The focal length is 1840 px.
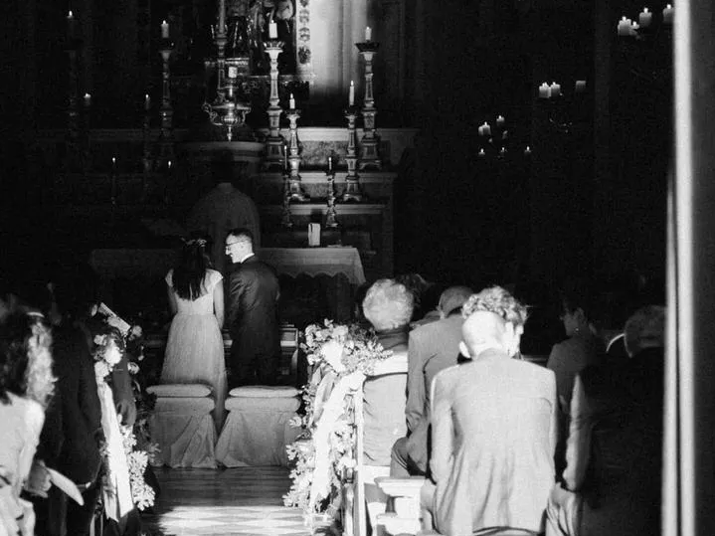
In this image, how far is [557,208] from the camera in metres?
18.5

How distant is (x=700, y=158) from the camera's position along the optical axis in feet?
14.4

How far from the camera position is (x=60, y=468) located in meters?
8.71

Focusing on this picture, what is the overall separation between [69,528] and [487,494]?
2813 mm

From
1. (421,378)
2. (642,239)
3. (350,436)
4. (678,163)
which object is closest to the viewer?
(678,163)

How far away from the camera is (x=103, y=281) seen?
18.0 metres

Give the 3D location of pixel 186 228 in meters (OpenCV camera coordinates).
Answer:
(-1.63, -0.38, 17.46)

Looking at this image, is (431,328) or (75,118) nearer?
(431,328)

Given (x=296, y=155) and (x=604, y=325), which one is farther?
(x=296, y=155)

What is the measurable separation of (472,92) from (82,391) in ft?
43.3

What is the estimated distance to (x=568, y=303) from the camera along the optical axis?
9192 mm

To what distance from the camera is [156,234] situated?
18744 millimetres

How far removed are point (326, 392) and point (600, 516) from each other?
12.7ft

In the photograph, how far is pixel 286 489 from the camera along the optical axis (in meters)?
13.3

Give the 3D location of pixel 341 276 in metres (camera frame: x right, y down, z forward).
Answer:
(-0.16, 0.09, 18.08)

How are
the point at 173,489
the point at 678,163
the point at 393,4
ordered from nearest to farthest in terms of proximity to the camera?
the point at 678,163 → the point at 173,489 → the point at 393,4

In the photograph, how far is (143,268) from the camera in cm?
1789

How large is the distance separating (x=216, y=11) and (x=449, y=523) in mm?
16522

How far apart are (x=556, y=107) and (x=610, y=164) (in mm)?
2972

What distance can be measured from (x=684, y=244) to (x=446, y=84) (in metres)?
17.3

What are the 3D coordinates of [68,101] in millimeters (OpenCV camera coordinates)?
(-3479, -1997, 21885)

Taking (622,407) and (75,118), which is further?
(75,118)

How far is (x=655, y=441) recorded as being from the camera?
7.14 m
